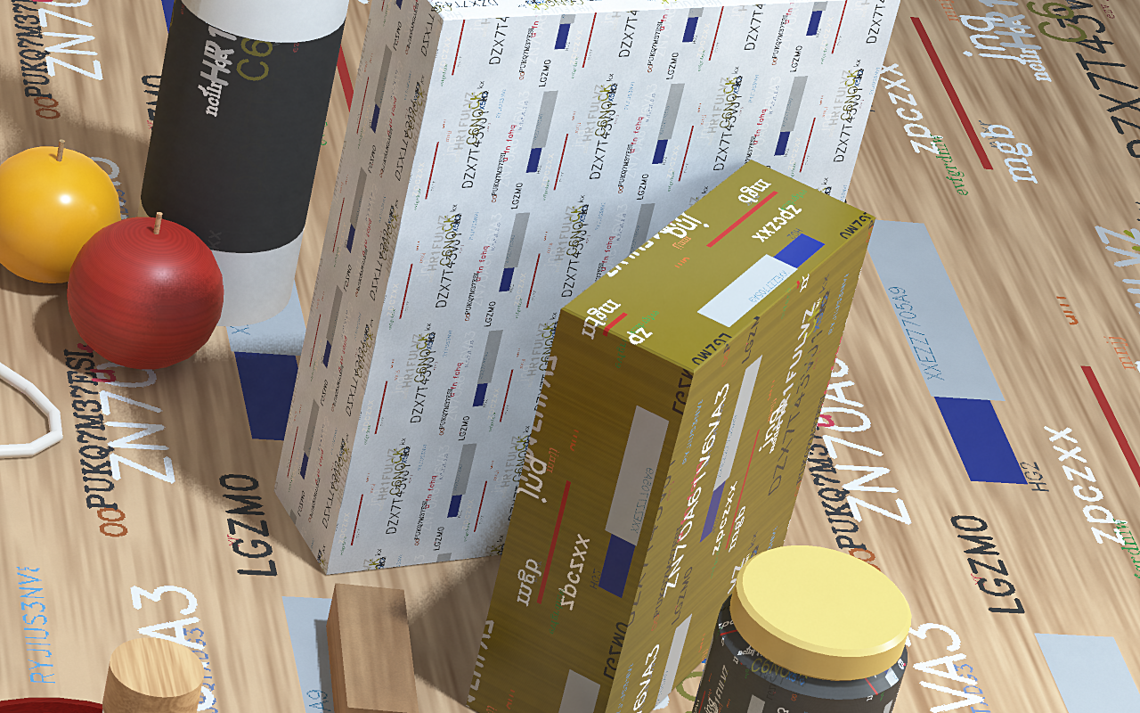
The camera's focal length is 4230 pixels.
Next: depth of the spot at (x=188, y=376) minus depth of the jar at pixel (x=807, y=637). In m, please.
Answer:
Roughly 0.30 meters farther from the camera.
what is distance of the spot at (x=558, y=348) to the camera
In m, please.
Answer:
The depth is 1.63 meters.
Compute the depth of the box at pixel (x=668, y=446) in camera coordinates. In m, please.
Answer:
Roughly 1.62 meters.
does the camera sit more than 1 meter from the spot at (x=64, y=198)
Answer:
yep
Which is at less depth: the spot at (x=154, y=258) or the spot at (x=831, y=679)?
Answer:
Going with the spot at (x=831, y=679).
